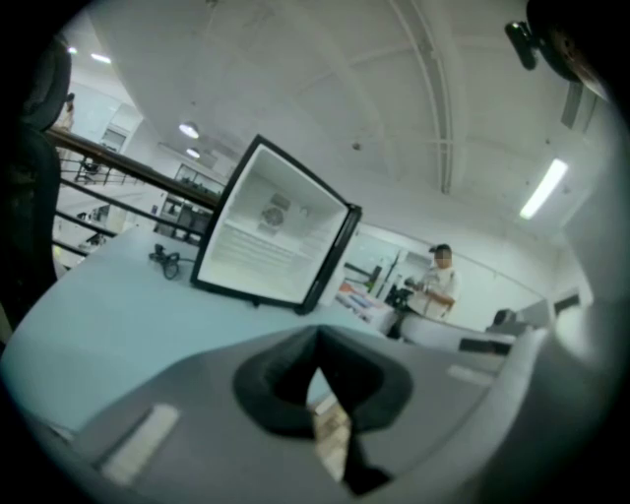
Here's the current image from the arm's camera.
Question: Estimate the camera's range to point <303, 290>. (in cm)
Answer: 54.8

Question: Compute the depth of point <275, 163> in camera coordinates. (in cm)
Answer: 39.3

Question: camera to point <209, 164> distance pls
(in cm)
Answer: 331.9

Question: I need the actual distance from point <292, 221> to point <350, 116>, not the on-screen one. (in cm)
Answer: 282.5

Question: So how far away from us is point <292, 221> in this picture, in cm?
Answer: 65.1

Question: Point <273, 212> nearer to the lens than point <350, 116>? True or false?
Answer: True.

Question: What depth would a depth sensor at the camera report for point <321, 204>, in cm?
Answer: 57.1

